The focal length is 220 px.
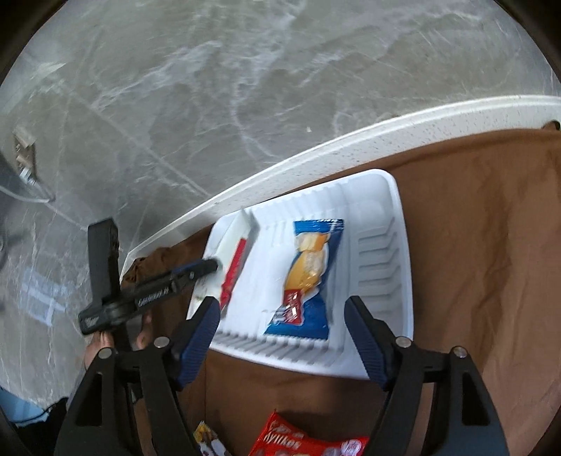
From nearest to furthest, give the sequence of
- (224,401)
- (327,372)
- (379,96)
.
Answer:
1. (327,372)
2. (379,96)
3. (224,401)

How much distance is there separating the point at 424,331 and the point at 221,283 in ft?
0.739

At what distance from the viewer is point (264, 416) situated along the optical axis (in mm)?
176

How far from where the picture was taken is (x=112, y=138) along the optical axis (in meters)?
0.213

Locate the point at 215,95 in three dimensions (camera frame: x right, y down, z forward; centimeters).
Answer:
(-6.6, -15.4, 18.4)

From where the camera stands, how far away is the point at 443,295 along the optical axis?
0.142 metres

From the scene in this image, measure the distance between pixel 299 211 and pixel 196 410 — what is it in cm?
32.9

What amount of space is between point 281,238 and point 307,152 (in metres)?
0.117

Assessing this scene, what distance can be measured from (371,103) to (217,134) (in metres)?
0.183

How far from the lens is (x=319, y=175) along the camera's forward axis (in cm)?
26.4

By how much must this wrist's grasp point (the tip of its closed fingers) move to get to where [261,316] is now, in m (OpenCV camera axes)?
(-0.020, 0.057, 0.117)

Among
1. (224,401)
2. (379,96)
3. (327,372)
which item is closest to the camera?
(327,372)

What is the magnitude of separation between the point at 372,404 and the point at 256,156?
0.303 metres

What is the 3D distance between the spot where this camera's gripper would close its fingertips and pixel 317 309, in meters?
0.070

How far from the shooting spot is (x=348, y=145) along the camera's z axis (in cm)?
22.2

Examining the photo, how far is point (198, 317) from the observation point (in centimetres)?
8.8

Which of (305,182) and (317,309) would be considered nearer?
(317,309)

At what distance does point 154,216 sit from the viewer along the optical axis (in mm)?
381

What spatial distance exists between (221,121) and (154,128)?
9.2 cm

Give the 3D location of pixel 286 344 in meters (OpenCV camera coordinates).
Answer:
(0.010, 0.108, 0.201)

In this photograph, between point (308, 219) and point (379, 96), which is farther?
point (308, 219)

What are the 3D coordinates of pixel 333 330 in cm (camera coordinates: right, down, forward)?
(5.5, 8.7, 18.6)

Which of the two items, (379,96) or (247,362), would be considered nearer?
(379,96)

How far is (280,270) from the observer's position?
266mm

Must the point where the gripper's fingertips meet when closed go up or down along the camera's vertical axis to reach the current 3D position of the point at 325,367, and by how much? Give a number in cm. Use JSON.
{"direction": "down", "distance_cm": 7.0}

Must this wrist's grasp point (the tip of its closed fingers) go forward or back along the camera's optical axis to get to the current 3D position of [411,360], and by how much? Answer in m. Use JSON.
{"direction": "back", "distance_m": 0.073}

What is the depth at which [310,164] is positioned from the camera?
0.252 m
